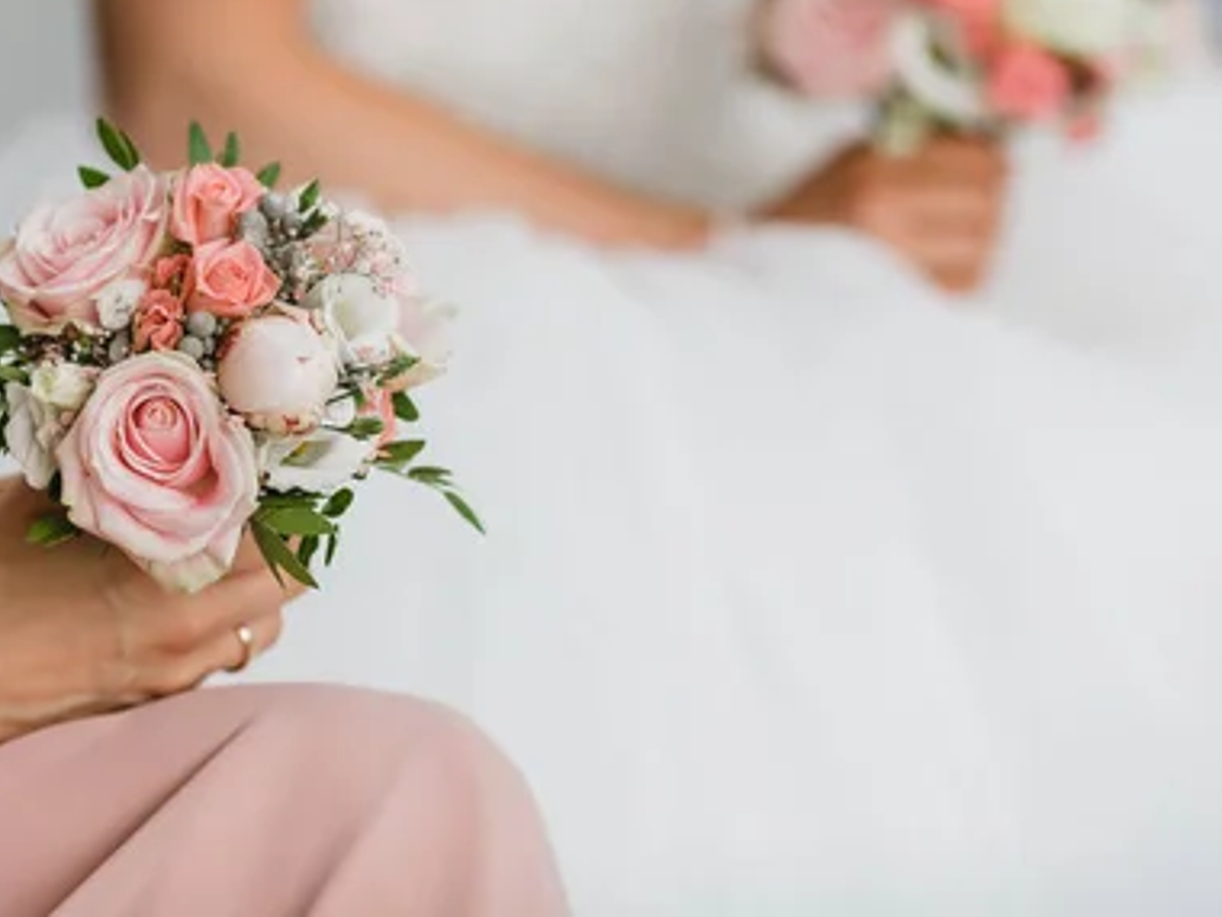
How wide is the pink rose located at column 162, row 471, so I know how far to open the claw (centimetres)? Tell me briefly.
I'd put it at 7 cm.

